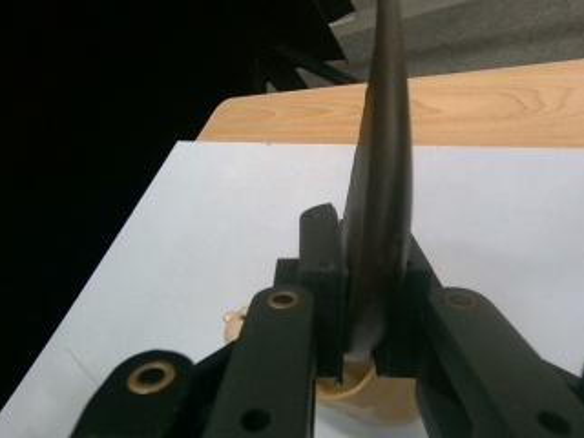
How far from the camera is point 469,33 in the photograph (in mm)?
1268

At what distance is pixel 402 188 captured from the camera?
0.068m

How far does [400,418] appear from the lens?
20.6cm

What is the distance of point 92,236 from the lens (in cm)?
110.8

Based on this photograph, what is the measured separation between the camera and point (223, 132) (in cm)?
56.4

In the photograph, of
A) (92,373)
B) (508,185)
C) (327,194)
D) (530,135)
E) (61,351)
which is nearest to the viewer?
(508,185)

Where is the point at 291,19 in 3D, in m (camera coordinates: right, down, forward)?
(-0.002, -0.651, 1.289)

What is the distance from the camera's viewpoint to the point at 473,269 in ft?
0.784

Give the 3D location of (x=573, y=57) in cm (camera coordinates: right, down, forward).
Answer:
(74.5, -42.7, 100.4)

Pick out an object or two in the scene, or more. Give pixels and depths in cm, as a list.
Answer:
- dark utensil [382, 165]: 6.8 cm
- cup [367, 393]: 17.0 cm

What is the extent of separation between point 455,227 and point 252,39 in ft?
4.230

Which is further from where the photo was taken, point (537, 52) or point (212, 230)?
point (537, 52)

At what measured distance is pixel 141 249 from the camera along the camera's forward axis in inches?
19.09

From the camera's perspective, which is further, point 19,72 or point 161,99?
point 161,99

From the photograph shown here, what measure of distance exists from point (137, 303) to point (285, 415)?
1.387 ft

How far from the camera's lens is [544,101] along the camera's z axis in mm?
291

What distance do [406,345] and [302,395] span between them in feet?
0.112

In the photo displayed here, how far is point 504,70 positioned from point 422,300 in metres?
0.331
